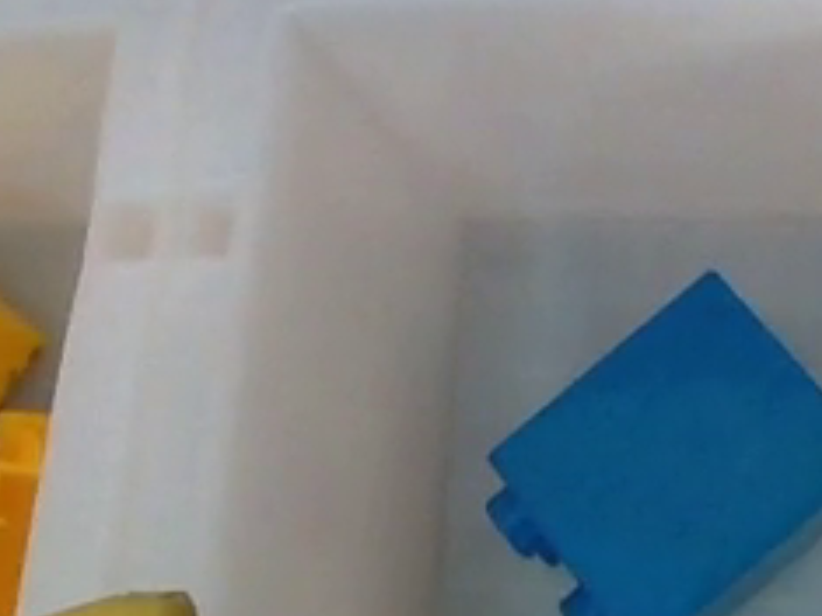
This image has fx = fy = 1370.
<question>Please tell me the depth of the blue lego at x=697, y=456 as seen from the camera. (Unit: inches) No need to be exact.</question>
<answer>7 in</answer>
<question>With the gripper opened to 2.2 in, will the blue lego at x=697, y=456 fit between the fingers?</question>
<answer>yes</answer>
